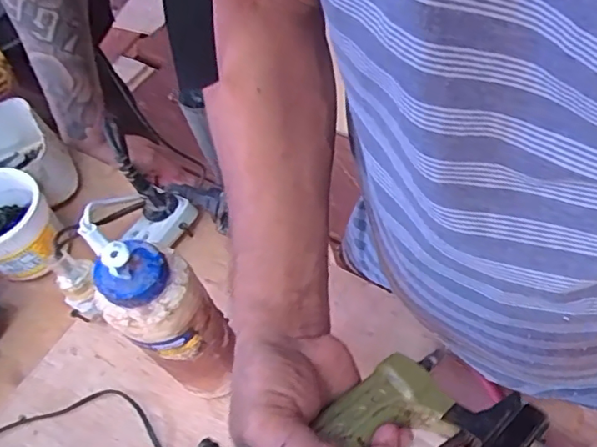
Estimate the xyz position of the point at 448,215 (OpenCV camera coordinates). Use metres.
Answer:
(0.068, -0.003, 0.233)

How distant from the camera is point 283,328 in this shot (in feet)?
1.056

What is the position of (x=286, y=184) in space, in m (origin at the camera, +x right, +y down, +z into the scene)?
(-0.004, -0.023, 0.345)

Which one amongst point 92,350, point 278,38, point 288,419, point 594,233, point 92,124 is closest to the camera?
point 594,233

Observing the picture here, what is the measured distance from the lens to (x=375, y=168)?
0.927 feet

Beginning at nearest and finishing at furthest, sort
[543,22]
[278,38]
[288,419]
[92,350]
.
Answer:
[543,22] < [288,419] < [278,38] < [92,350]

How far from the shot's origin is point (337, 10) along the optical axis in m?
0.227

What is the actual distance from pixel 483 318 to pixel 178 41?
225 millimetres

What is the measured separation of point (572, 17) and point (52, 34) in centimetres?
59.3

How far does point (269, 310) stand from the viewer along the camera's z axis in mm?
323

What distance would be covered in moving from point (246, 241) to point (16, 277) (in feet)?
1.181

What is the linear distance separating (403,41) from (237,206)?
0.573 feet

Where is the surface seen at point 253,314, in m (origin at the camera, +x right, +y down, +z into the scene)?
(-0.024, 0.056, 0.326)

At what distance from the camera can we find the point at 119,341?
54.5cm

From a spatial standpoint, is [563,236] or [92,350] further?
[92,350]

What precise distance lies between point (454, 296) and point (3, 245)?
0.446m

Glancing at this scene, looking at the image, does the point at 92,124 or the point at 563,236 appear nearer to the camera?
the point at 563,236

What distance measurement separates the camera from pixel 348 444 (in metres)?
0.289

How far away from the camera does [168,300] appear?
35.8 cm

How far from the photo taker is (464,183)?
22.4 centimetres

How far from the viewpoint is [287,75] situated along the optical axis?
34.5cm

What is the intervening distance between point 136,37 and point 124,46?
0.228ft

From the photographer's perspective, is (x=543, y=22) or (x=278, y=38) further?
(x=278, y=38)
